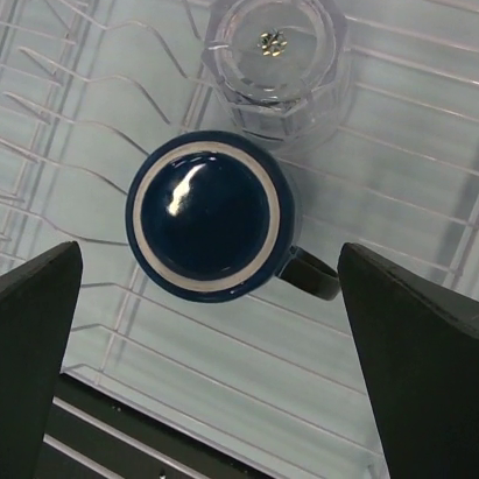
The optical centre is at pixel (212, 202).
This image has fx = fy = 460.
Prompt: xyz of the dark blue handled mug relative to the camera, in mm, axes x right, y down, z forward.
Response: (-1, 8, 215)

